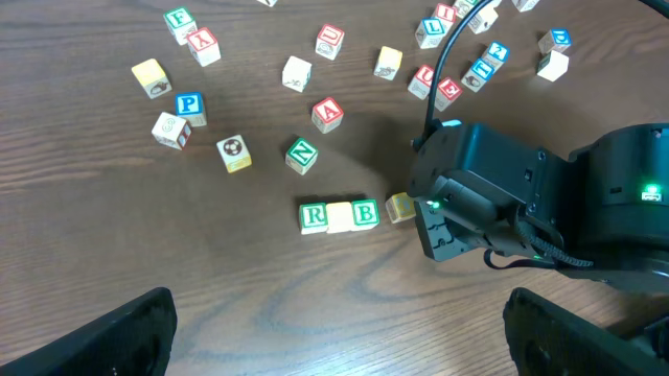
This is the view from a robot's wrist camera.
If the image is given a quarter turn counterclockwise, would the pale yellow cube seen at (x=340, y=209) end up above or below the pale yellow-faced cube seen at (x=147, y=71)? Above.
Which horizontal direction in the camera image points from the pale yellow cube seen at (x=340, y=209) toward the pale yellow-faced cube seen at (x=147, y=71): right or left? Left.
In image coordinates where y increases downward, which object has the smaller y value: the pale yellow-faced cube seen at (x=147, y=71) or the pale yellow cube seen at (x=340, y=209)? The pale yellow-faced cube.
